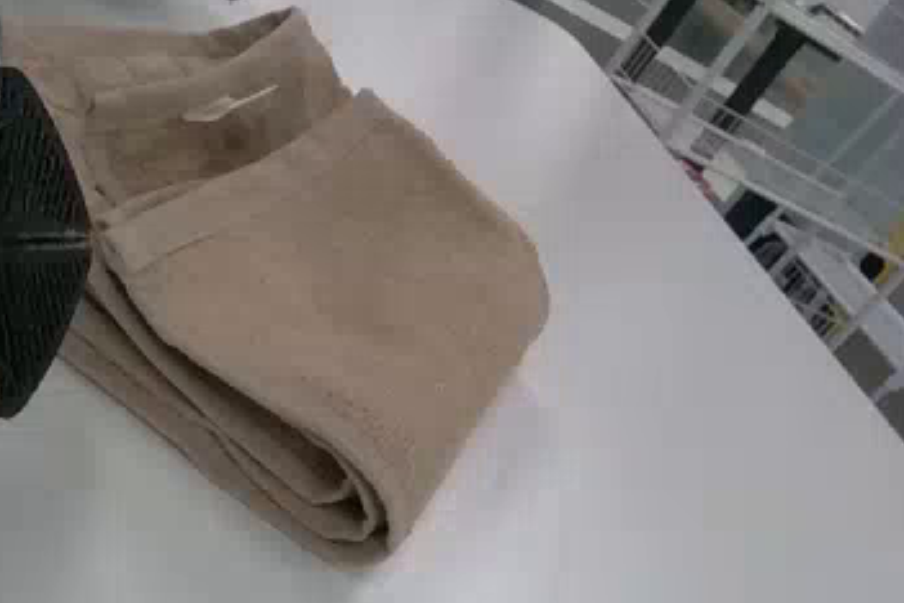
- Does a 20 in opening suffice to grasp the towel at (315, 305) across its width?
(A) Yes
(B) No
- (A) Yes
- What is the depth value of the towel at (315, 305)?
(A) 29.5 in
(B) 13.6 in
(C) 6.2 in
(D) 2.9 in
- (B) 13.6 in
